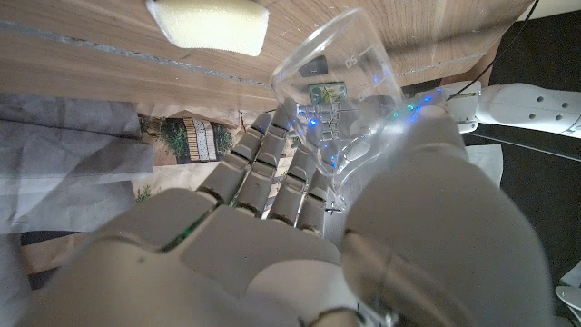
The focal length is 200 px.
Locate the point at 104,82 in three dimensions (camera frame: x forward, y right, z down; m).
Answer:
(0.346, -0.325, -0.140)

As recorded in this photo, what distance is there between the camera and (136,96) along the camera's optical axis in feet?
1.440

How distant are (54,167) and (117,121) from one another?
134 millimetres

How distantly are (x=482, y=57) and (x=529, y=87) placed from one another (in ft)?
0.928

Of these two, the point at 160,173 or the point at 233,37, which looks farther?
the point at 160,173

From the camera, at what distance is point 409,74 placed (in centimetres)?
57.7

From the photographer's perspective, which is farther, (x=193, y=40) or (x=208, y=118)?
(x=208, y=118)

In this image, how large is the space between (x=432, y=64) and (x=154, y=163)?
737 mm

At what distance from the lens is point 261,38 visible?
0.743 ft

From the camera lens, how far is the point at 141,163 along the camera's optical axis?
476mm

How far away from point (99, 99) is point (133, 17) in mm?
330

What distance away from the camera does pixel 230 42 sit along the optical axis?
0.740 feet

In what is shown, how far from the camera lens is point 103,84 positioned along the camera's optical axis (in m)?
0.353

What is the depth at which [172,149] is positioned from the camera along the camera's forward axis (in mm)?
537

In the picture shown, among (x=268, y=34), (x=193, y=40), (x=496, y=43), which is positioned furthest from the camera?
(x=496, y=43)

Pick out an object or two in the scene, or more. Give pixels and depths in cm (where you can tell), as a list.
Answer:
- beaker [343,89]
- sponge [209,24]: 19.4 cm

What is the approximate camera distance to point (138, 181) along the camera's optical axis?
1.540 feet

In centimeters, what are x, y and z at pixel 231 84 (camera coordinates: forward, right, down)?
(45.2, -14.0, -17.9)
